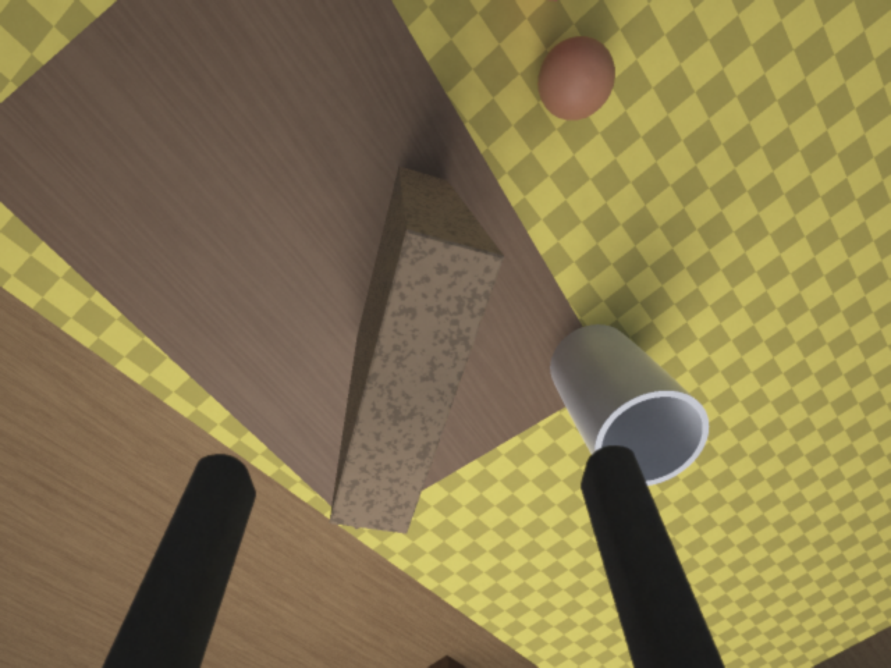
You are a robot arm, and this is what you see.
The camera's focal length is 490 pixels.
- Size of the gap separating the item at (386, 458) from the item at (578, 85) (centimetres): 7.0
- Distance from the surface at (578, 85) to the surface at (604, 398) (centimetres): 17.8
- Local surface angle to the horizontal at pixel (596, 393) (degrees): 89
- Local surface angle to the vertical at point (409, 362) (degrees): 90
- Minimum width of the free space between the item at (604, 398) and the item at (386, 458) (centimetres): 11.4
